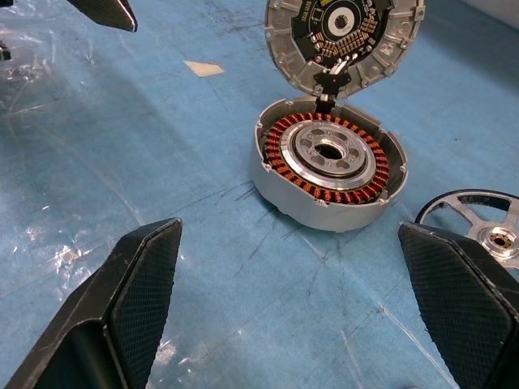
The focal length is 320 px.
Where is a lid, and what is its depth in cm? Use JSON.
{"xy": [358, 40], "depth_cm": 19.8}
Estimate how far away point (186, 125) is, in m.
0.222
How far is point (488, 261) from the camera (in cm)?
7.1
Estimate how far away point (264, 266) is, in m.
0.165
